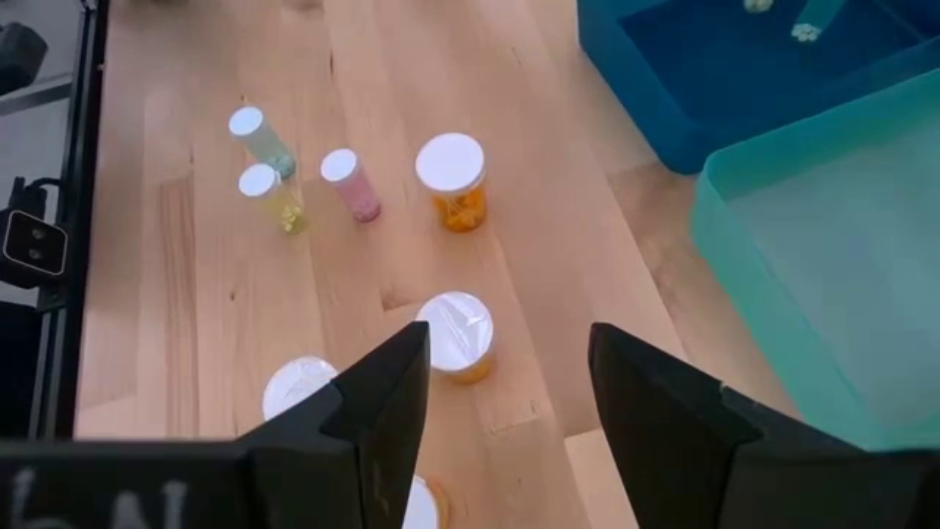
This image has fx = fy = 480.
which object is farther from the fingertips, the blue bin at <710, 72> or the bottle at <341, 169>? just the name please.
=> blue bin
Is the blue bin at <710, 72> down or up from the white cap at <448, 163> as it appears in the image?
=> up
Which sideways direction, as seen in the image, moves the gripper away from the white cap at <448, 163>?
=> right
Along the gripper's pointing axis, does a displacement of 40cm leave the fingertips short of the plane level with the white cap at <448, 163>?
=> no
